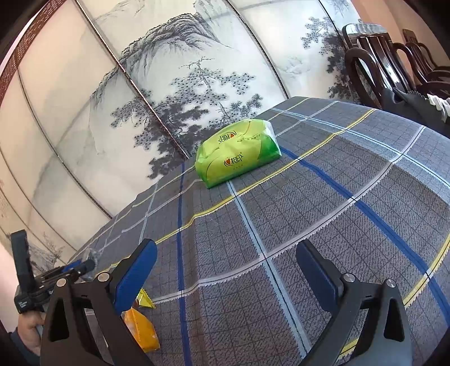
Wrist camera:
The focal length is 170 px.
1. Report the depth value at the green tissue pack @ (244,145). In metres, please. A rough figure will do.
The green tissue pack @ (244,145) sits about 0.25 metres away.
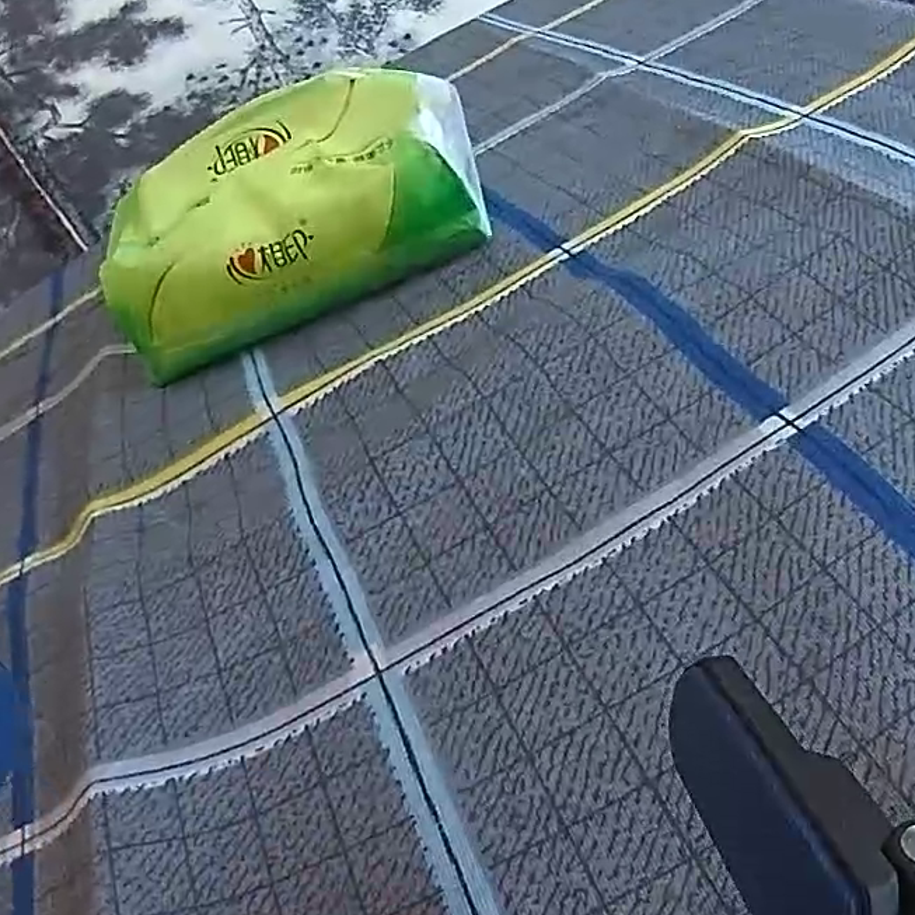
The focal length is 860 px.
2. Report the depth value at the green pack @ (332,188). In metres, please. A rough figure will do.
The green pack @ (332,188) sits about 0.28 metres away.
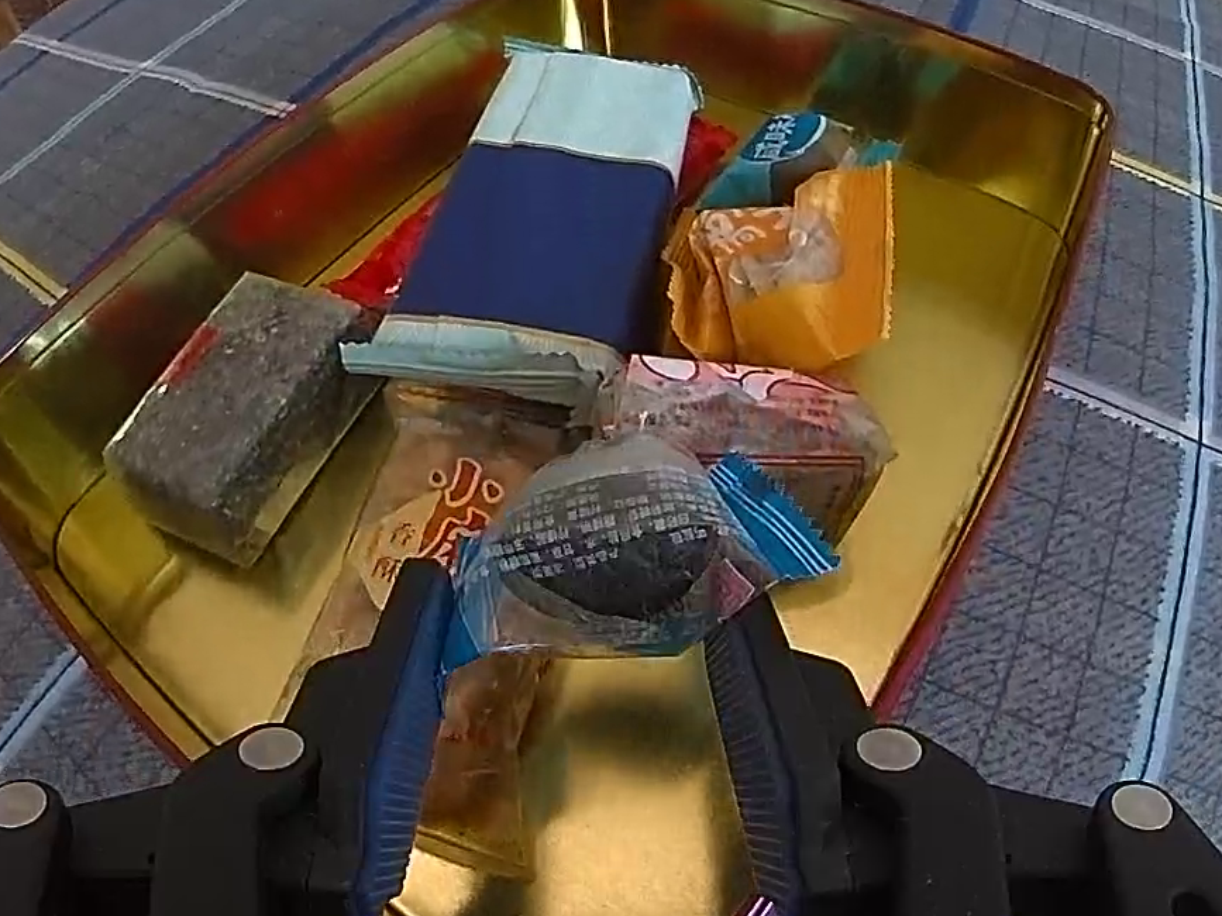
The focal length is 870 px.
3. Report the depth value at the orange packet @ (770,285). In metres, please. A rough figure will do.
The orange packet @ (770,285) sits about 0.17 metres away.
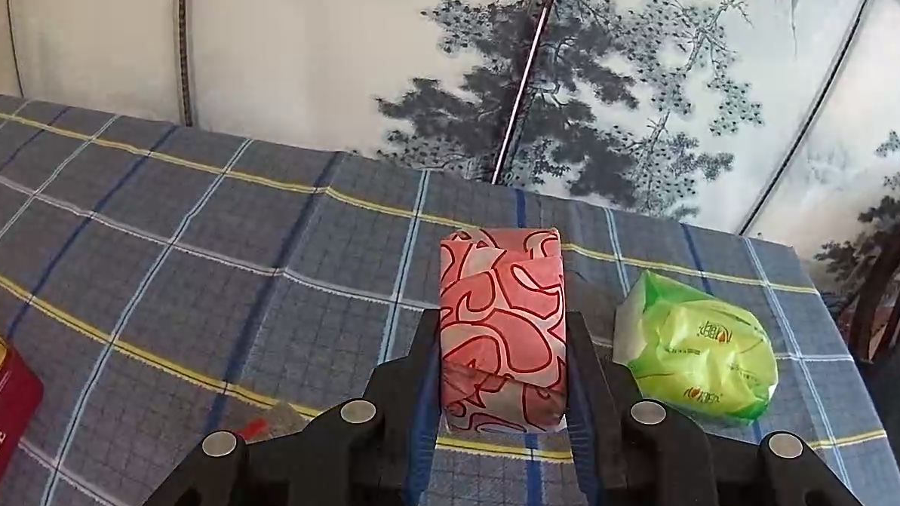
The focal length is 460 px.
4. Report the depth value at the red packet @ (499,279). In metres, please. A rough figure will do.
The red packet @ (499,279) sits about 0.11 metres away.
